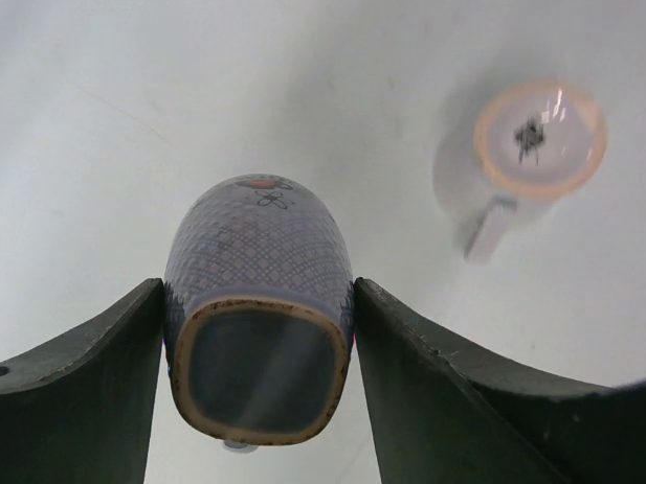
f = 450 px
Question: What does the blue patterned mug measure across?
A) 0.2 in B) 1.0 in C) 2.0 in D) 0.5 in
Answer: C

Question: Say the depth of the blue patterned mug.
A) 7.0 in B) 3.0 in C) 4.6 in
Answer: C

